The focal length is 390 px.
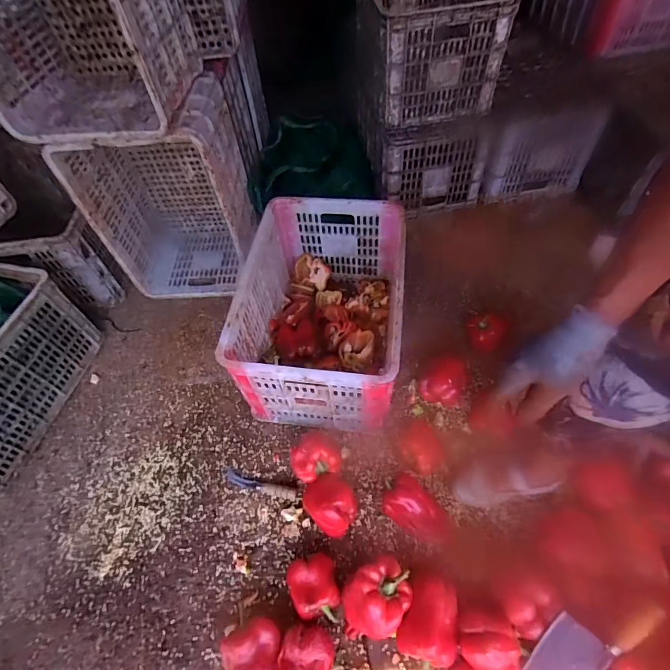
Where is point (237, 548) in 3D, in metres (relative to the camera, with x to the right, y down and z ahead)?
(-0.211, 0.462, 0.834)

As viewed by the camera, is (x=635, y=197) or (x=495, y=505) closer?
(x=495, y=505)

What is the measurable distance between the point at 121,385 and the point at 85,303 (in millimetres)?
332

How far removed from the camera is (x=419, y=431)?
0.928 m

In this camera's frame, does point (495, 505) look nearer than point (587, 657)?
No

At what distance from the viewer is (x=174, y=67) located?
813mm

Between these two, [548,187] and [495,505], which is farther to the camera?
[548,187]

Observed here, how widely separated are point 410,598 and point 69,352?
3.347 feet

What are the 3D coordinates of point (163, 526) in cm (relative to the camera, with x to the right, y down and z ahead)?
(-38.8, 43.3, 87.1)

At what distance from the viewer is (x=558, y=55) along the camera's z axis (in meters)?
1.351

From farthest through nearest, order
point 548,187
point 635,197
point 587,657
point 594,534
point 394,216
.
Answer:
point 548,187 → point 635,197 → point 394,216 → point 594,534 → point 587,657

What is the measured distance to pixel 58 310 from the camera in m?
0.994

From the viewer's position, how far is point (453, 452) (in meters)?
0.886

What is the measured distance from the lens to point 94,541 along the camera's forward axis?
86.1cm

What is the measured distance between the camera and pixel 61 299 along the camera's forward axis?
3.301ft

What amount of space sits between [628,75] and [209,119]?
4.435ft

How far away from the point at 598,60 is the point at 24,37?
1.636 m

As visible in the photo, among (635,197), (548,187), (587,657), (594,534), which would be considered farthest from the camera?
(548,187)

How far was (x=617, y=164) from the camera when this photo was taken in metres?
1.350

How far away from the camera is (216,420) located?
1.003 meters

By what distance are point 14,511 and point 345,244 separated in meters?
1.061

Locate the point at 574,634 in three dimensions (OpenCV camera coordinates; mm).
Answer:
(387, 483, 622)

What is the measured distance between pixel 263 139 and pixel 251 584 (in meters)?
1.511
